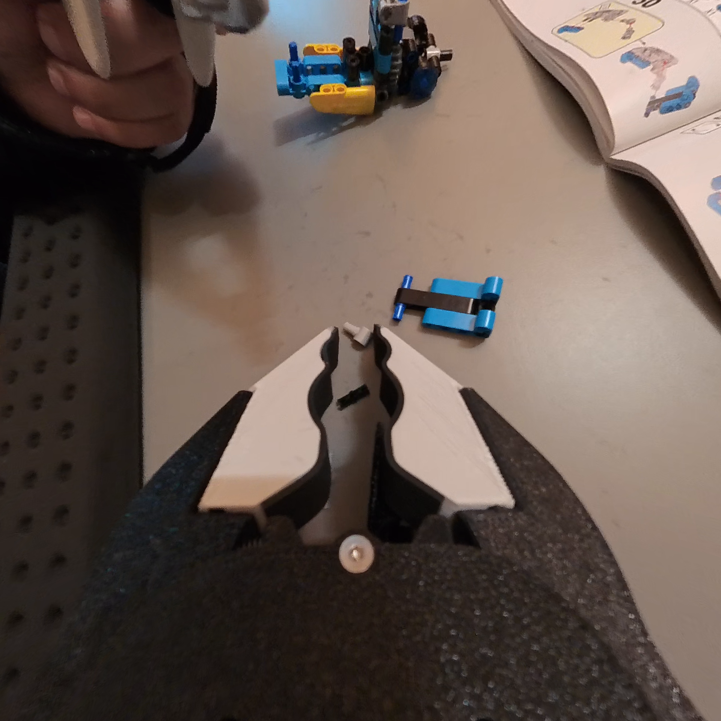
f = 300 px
Question: What depth would a depth sensor at the camera report for pixel (141,143)?
Answer: Depth: 6.1 inches.

Question: What depth would a depth sensor at the camera report for pixel (434,101)?
Answer: Depth: 7.1 inches.

Question: What depth would a depth sensor at the camera report for pixel (616,438)?
Answer: Depth: 4.8 inches.

Question: What depth would a depth sensor at the camera report for pixel (288,262)?
Answer: Depth: 7.1 inches.

Question: What depth would a depth sensor at the camera report for pixel (153,136)?
Answer: Depth: 6.1 inches.

Question: What depth would a depth sensor at the camera report for pixel (201,468)?
Answer: Depth: 2.8 inches.

Question: I want to know how far pixel (157,214) is from the camera.
Answer: That's 8.5 inches.

